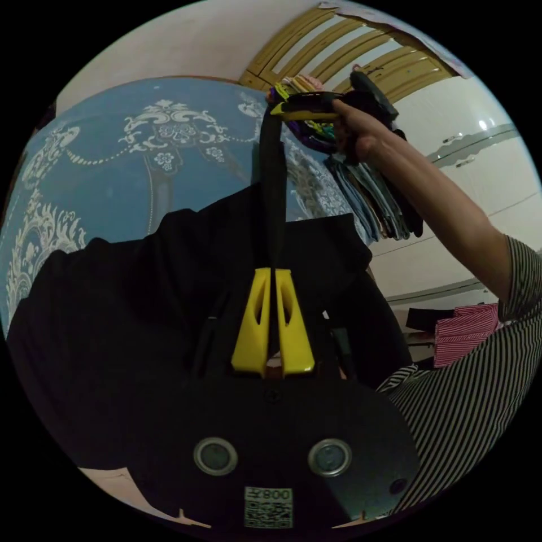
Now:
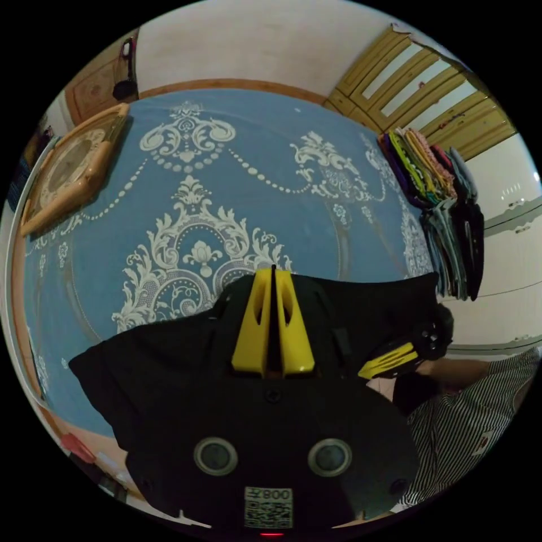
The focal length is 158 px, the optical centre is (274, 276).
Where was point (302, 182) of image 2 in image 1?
[121, 147]
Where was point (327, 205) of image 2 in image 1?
[146, 158]
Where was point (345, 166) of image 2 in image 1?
[196, 117]
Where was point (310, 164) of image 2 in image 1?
[140, 127]
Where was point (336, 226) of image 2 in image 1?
[152, 175]
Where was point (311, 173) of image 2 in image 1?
[137, 134]
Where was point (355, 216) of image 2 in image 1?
[190, 158]
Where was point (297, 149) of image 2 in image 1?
[131, 120]
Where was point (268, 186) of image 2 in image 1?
[83, 166]
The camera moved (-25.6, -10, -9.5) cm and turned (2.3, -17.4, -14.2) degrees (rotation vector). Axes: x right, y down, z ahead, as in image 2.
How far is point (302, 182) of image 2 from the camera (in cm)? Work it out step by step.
Match in image 1: (121, 147)
Lens distortion: too large to triangulate
Depth by eye ≈ 35.0 cm
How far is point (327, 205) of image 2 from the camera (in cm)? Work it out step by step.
Match in image 1: (146, 158)
Lens distortion: too large to triangulate
Depth by eye ≈ 36.4 cm
